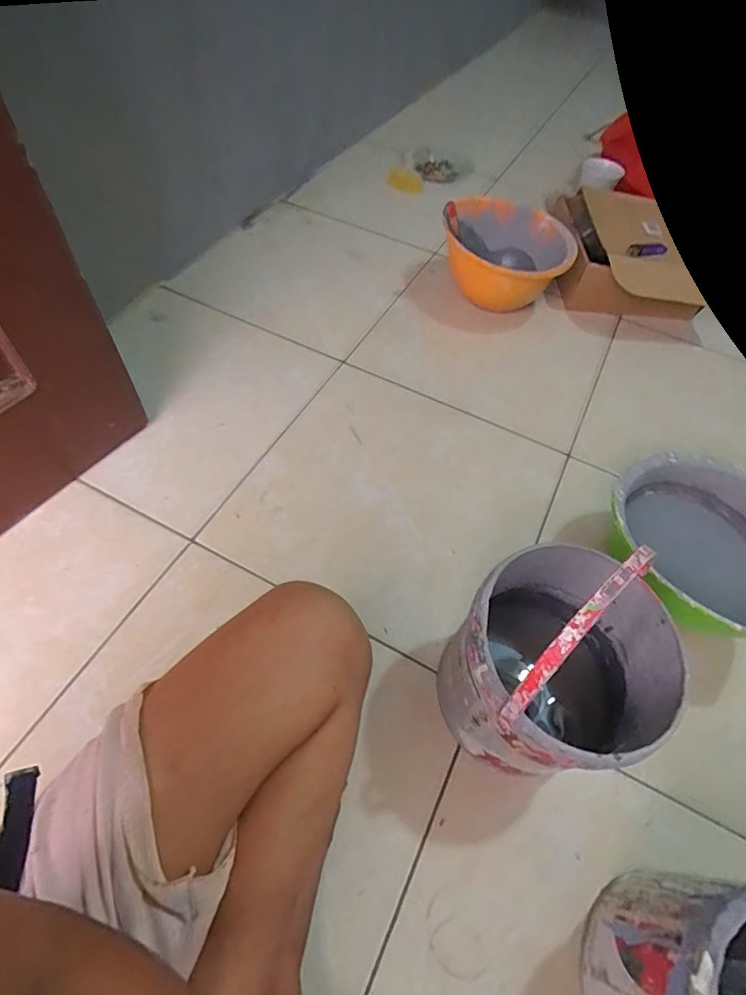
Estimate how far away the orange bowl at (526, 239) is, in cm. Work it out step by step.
Edges: (446, 250), (579, 250)
True size ≈ 26.5 cm
Size in the image = 579 − 446 = 133 px
Focal length ≈ 490 px
Distance from the camera = focal length × true size ÷ size in the image = 490 × 26.5 ÷ 133 = 97.6 cm
